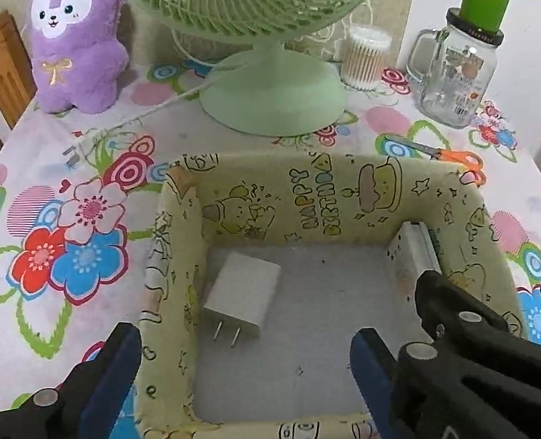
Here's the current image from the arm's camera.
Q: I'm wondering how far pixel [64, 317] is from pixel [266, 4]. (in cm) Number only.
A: 28.2
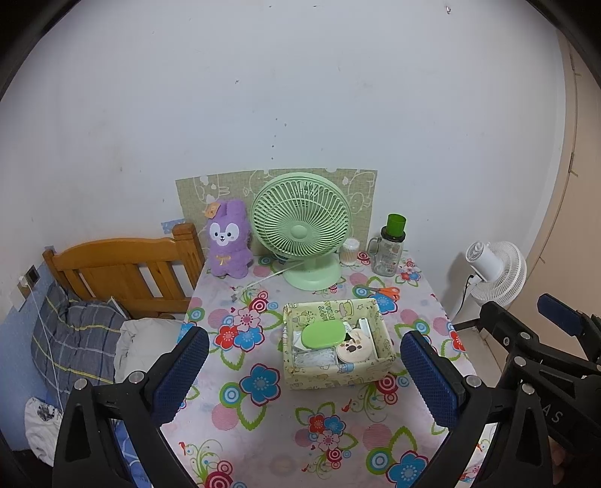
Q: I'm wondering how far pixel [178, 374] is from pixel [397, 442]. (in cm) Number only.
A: 43.3
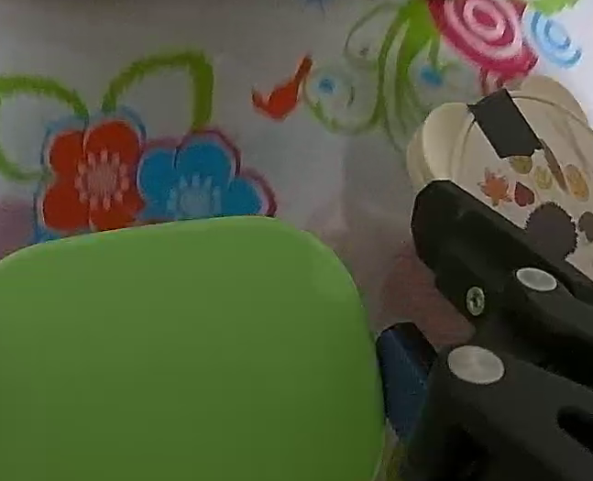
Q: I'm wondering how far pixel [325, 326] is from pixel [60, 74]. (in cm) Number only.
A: 12.0
